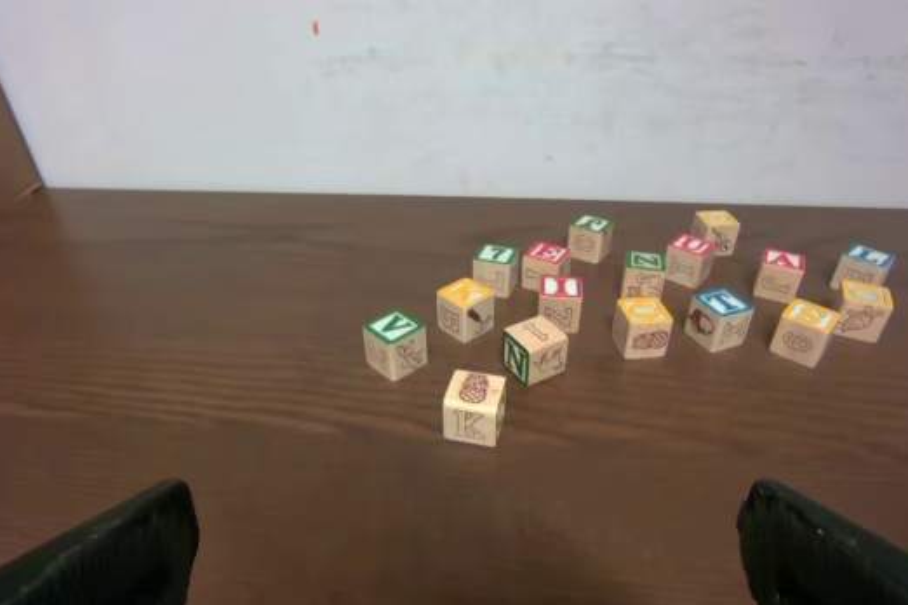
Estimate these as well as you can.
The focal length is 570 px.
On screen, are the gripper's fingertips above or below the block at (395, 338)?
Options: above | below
below

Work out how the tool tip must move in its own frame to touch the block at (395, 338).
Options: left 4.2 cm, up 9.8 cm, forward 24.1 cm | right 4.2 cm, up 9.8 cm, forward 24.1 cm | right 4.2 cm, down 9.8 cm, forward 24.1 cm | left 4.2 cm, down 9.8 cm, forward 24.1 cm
left 4.2 cm, down 9.8 cm, forward 24.1 cm

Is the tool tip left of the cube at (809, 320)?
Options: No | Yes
Yes

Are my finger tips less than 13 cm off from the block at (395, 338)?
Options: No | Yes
No

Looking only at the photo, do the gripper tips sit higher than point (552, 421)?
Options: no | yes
no

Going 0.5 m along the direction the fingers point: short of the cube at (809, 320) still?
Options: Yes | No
No

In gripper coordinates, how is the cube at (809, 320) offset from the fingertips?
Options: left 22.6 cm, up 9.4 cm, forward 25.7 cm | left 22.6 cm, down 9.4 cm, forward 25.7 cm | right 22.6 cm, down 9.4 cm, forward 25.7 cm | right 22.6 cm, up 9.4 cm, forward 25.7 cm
right 22.6 cm, down 9.4 cm, forward 25.7 cm

